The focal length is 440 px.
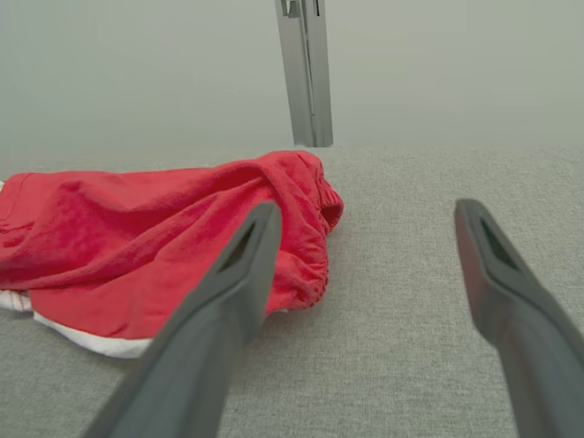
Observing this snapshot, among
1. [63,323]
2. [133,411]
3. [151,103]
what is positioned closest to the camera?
[133,411]

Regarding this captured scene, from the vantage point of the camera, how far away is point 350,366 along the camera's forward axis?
0.236 m

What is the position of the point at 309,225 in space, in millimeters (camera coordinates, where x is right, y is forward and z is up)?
(10, 248, -4)

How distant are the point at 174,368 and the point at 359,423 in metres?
0.168

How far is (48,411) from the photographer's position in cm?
24.4

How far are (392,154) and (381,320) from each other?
228 millimetres

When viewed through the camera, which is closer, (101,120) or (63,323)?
(63,323)

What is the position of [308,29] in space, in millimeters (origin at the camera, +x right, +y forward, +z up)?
(27, 692, 311)

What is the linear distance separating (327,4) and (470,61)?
249 mm

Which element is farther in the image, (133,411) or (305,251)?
(305,251)

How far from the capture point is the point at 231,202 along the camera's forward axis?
24.5 cm

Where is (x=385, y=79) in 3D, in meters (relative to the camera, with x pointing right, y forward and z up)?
(0.158, 0.708, 0.235)

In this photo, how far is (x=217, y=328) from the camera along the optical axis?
0.257ft

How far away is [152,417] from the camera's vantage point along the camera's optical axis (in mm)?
64

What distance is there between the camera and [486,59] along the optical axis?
65.2cm

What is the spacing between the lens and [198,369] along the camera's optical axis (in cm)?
7.1

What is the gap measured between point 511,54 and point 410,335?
58.5cm

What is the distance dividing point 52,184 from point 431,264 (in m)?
0.332

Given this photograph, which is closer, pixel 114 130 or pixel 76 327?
pixel 76 327

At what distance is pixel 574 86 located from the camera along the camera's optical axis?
64.3 centimetres

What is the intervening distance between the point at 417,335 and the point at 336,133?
58.2 centimetres

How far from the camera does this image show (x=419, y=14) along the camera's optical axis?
2.099 ft

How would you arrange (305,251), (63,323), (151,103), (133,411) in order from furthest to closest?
(151,103)
(63,323)
(305,251)
(133,411)
